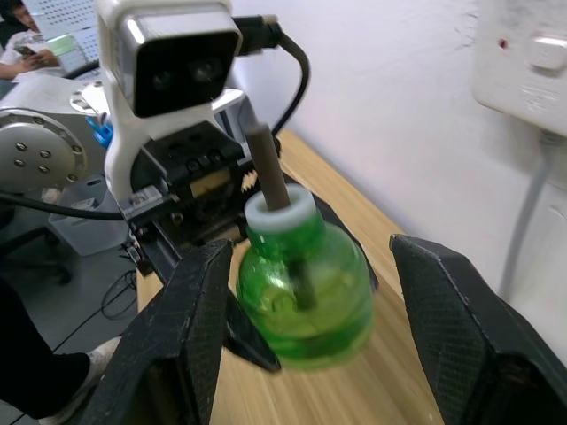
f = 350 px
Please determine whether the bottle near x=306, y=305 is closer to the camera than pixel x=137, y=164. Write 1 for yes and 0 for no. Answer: 1
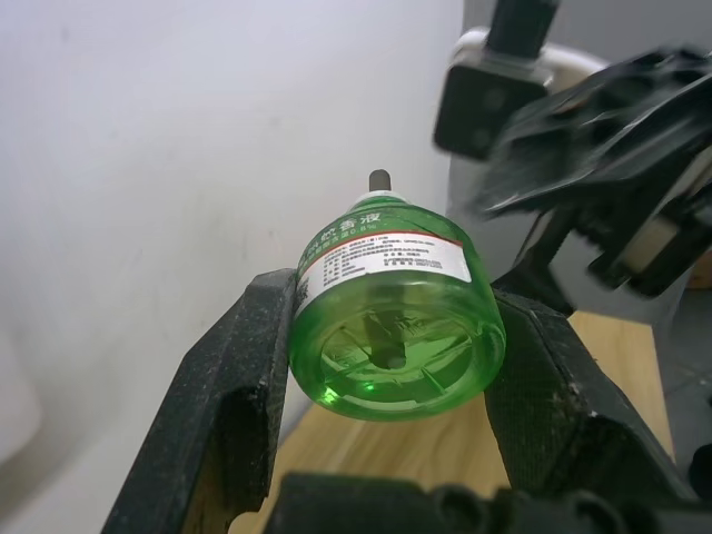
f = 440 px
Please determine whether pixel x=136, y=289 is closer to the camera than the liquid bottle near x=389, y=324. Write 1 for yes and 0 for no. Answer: 0
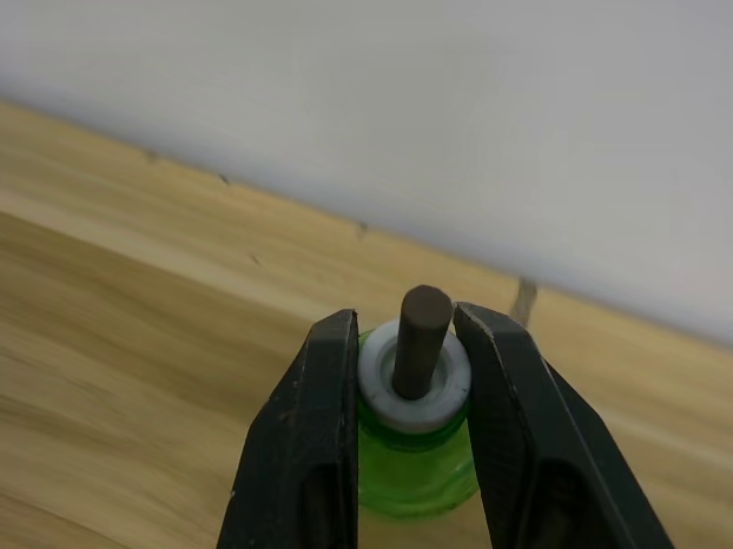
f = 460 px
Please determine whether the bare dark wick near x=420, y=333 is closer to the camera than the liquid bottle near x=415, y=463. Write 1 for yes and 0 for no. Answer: 1
